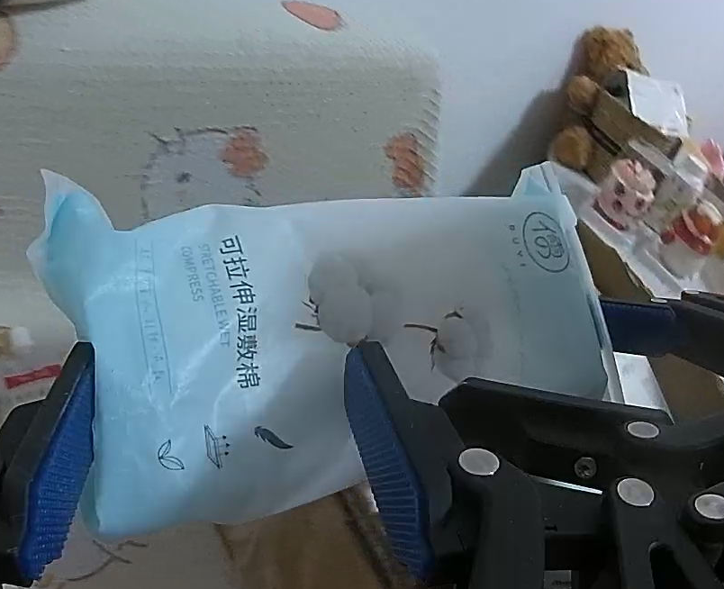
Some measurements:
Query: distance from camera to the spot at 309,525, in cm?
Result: Close to 22 cm.
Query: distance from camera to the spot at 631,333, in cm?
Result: Close to 18 cm.
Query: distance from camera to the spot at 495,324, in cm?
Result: Close to 15 cm.
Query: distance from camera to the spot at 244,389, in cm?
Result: Close to 12 cm.
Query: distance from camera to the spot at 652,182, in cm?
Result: Close to 68 cm.
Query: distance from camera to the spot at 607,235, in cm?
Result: Close to 69 cm.
